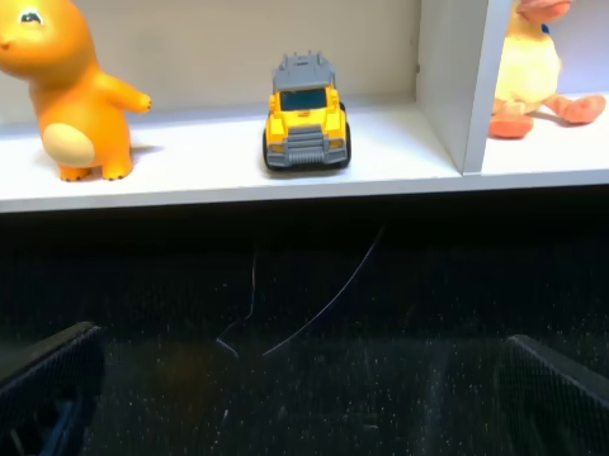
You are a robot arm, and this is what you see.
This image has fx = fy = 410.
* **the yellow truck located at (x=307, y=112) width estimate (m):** 0.055
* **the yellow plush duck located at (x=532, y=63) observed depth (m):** 0.317
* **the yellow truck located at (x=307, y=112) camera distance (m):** 0.284
